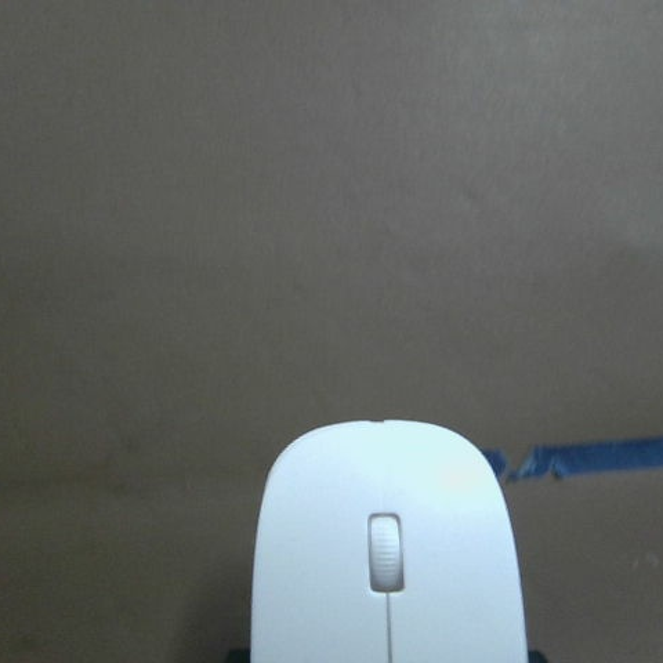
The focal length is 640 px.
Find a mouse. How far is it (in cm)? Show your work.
Position in the image: (387, 558)
Opposite edges: (256, 541), (513, 541)
Apparent size = 513 - 256 = 257 px
Actual size ≈ 5.1 cm
Distance = focal length × actual size / apparent size = 640 × 5.1 / 257 = 12.7 cm
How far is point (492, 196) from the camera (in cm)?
22.2
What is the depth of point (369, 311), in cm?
21.5
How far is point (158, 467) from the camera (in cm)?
20.5
